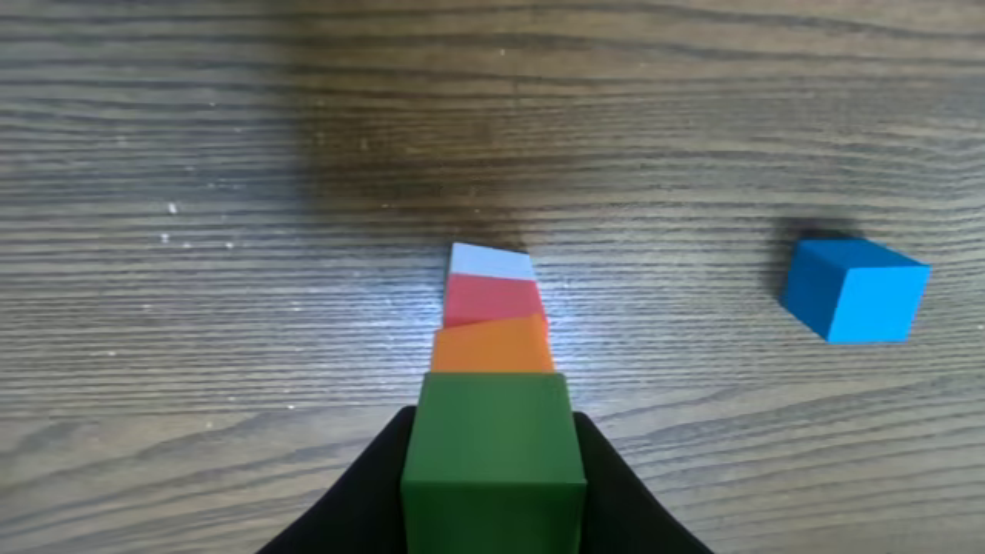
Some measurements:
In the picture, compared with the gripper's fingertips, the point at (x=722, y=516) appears lower.
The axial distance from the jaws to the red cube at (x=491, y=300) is 39 mm.
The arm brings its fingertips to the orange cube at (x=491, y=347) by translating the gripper 0 mm left, 9 mm up and 17 mm forward.
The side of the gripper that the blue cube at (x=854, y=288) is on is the right.
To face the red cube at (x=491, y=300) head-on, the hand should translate 1 mm left and 8 mm up.
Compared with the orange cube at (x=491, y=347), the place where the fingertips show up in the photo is lower.
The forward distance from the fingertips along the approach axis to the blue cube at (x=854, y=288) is 61 mm.
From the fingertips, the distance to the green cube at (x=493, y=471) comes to 28 mm.
